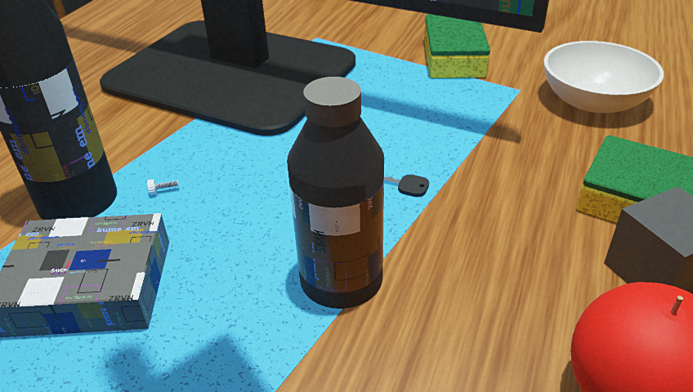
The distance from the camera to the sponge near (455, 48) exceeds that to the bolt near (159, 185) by 11.5 cm.
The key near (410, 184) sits 48.0 cm from the camera.
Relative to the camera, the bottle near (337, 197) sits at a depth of 33.4 cm.
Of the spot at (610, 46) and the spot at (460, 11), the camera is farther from the spot at (610, 46).
